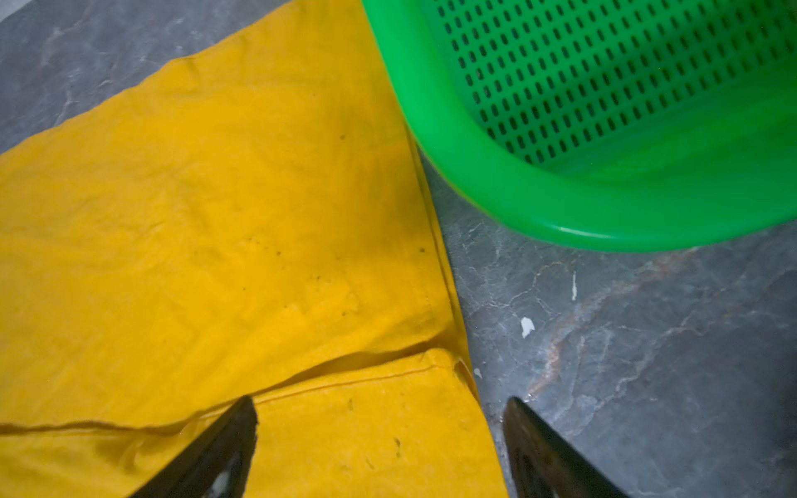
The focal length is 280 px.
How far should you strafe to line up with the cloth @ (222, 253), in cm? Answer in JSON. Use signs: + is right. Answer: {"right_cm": -12.0}
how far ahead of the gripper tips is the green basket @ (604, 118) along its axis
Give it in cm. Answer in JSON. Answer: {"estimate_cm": 10.9}
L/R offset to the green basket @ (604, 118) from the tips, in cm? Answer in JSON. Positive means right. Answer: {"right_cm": 12.1}
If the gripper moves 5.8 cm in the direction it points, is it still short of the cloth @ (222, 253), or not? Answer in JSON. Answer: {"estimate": true}
